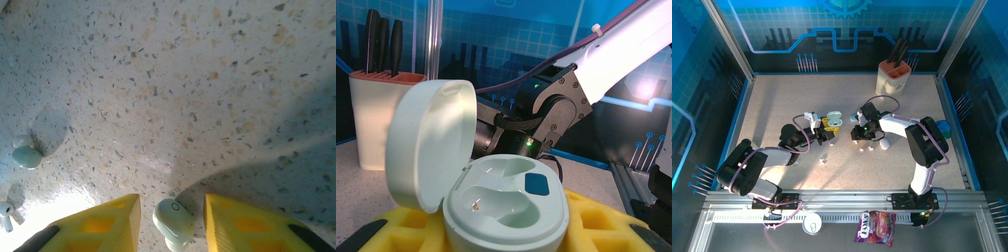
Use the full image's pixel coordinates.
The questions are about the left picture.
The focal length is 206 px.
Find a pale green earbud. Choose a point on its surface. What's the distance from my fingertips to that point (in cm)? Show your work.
Where the fingertips would meet: at (171, 204), depth: about 9.3 cm
Pale green earbud: at (175, 225), depth: about 9.4 cm
Forward = object depth - fingertip depth = 9.4 - 9.3 = 0.1 cm
Right of the fingertips: about 0.2 cm
Down from the fingertips: about 1.0 cm
Straight-line distance = sqrt(forward^2 + right^2 + down^2) = sqrt(0.1^2 + 0.2^2 + 1.0^2) = 1.0 cm
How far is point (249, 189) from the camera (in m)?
0.086
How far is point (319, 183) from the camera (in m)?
0.073
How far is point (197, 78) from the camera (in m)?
0.086
